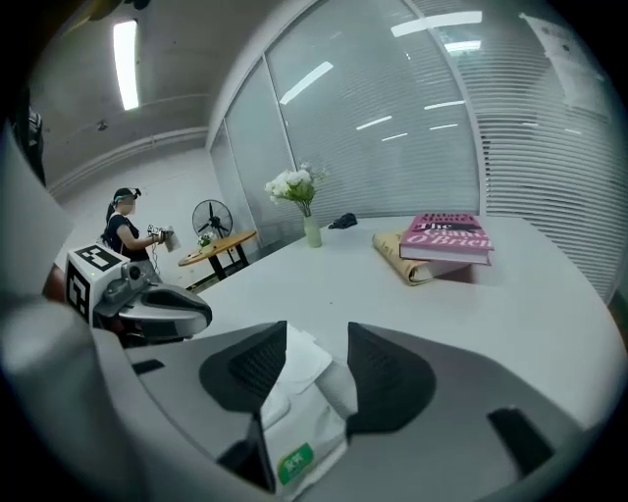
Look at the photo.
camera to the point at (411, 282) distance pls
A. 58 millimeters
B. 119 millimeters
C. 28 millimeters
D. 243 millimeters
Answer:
D
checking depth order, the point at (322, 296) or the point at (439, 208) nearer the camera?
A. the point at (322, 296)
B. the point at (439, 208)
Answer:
A
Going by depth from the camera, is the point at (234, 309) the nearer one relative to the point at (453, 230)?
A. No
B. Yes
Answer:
A
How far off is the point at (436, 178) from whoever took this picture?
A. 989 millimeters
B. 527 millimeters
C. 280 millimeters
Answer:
B
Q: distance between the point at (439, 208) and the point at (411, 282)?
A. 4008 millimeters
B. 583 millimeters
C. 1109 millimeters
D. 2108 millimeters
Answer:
B
